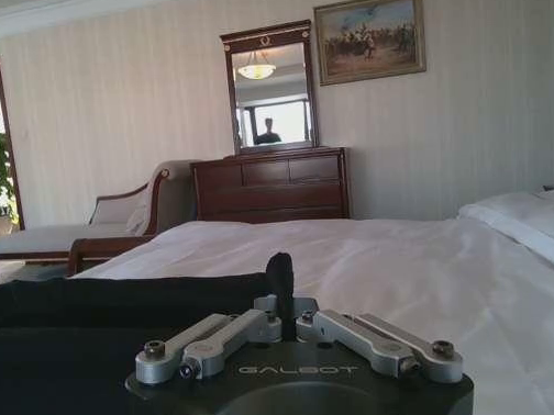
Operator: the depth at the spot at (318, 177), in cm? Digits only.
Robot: 307.0
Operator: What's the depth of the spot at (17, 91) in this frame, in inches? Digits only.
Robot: 161.7
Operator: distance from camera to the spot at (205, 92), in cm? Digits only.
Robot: 367.9
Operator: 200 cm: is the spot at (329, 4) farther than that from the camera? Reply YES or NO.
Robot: YES
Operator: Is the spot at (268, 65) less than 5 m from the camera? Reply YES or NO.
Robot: YES
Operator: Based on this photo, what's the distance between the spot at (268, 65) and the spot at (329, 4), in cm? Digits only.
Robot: 65.2
